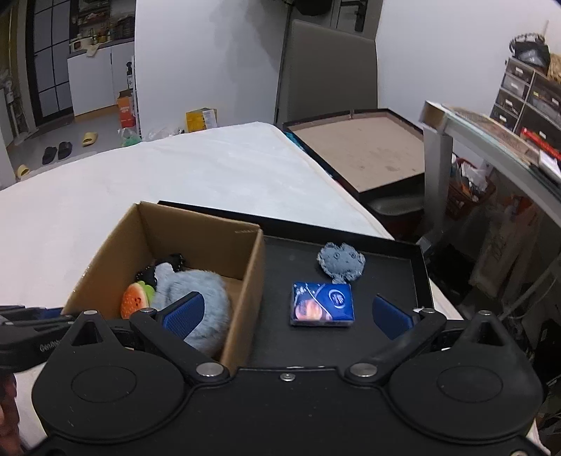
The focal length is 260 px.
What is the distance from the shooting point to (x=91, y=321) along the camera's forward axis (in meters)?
0.068

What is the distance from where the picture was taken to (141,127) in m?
1.304

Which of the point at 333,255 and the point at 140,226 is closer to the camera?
the point at 140,226

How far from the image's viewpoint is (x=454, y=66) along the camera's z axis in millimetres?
569

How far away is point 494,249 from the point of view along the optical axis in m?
0.495

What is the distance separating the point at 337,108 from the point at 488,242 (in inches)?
25.20

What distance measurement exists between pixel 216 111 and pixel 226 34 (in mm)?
490

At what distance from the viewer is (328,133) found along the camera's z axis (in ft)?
2.292

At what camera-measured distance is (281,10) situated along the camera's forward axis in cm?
117.1

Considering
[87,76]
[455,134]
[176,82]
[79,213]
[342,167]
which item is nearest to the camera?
[455,134]

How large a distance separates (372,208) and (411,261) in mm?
167

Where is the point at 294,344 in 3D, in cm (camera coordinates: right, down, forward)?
(0.8, 12.7, 27.4)

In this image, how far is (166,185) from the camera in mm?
471

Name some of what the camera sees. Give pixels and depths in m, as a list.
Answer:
- blue packet (321, 305): 0.290 m
- framed brown board (361, 147): 0.661 m
- box (196, 224): 0.271 m
- tray (385, 266): 0.365 m

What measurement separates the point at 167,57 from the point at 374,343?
158.3 cm

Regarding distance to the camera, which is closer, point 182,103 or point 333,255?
point 333,255

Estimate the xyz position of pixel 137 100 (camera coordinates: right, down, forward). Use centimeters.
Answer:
(-86.3, -75.4, 119.9)

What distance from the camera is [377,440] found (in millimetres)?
34
